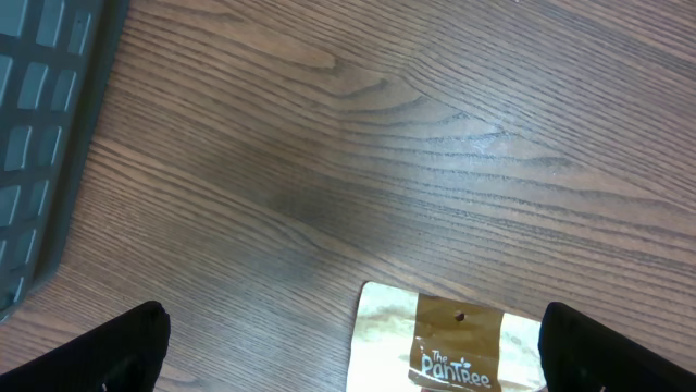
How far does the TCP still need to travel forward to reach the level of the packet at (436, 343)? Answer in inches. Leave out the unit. 5.2
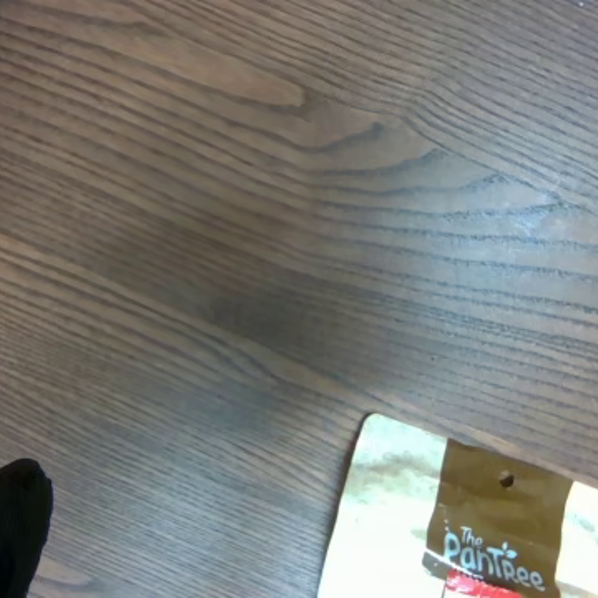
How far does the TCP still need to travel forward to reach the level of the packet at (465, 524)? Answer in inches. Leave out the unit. 4.6
